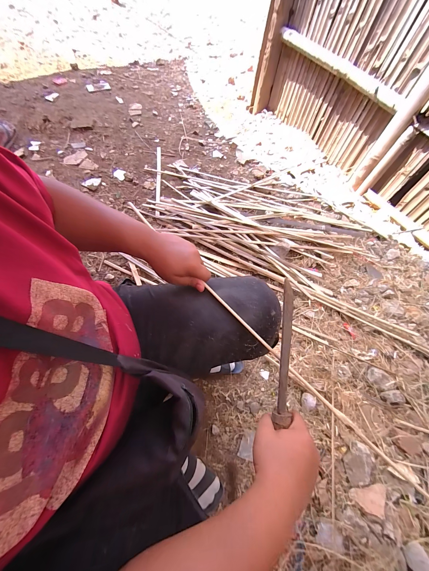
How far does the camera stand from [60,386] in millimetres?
239

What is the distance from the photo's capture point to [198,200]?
1.105 m

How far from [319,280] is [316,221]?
34.5 centimetres

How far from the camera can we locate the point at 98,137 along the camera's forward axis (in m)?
1.346

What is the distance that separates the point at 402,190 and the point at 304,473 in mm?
1356

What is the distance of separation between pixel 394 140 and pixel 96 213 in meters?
1.343

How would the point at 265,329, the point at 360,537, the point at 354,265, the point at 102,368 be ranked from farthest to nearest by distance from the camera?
1. the point at 354,265
2. the point at 360,537
3. the point at 265,329
4. the point at 102,368

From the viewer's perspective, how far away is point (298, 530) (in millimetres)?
549

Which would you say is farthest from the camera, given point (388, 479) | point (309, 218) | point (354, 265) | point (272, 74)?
point (272, 74)

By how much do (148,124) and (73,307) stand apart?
171.1 cm

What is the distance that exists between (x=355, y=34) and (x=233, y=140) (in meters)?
0.715

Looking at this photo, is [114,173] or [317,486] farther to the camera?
[114,173]

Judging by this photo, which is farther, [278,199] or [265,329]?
[278,199]

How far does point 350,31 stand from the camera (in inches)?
41.22

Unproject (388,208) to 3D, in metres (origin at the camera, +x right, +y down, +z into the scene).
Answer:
(0.903, -0.399, 1.129)

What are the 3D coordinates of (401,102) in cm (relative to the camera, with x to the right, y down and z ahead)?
(82.6, -81.1, 95.9)

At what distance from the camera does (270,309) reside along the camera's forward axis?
42.1cm

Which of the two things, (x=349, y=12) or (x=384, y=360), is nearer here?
(x=384, y=360)

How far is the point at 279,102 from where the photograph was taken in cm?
151.4

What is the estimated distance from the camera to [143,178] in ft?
3.953

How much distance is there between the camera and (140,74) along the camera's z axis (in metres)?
1.805

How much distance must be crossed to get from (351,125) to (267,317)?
1.373 meters

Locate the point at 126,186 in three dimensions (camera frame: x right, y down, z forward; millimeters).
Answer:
(-472, -534, 1166)
